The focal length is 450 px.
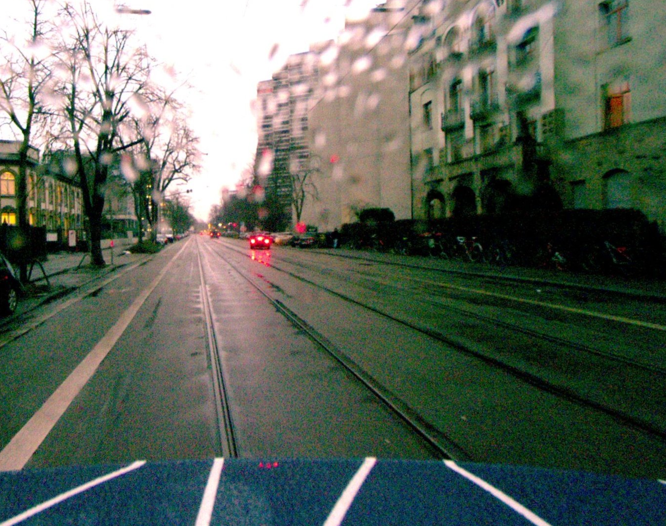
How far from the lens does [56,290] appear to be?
37.7 feet

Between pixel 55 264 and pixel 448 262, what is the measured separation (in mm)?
18942

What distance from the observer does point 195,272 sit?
57.1ft

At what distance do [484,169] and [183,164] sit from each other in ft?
103

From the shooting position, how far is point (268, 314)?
29.1 feet

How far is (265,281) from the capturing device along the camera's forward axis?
14.3 m

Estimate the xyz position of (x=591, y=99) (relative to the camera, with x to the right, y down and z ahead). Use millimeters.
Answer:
(10724, -7192, 22571)

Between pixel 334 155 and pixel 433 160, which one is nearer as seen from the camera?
pixel 433 160

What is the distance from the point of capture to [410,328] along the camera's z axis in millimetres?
8102

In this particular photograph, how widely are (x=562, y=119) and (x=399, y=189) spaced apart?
21019mm

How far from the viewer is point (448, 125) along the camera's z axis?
32229mm

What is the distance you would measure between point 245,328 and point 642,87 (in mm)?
19807

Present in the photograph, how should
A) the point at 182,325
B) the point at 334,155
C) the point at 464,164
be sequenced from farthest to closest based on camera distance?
the point at 334,155
the point at 464,164
the point at 182,325

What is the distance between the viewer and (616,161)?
71.1 ft

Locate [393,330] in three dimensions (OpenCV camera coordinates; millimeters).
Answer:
(854, 1083, 7802)

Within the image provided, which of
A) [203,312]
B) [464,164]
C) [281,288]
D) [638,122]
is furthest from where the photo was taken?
[464,164]

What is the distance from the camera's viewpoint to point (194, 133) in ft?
151

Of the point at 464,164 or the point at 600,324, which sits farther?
the point at 464,164

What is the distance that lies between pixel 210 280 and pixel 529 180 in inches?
641

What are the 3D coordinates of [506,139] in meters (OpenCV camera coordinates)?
(8.80, -6.68, 26.83)

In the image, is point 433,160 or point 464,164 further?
point 433,160

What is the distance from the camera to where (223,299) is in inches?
426

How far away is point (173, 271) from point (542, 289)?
1266 cm
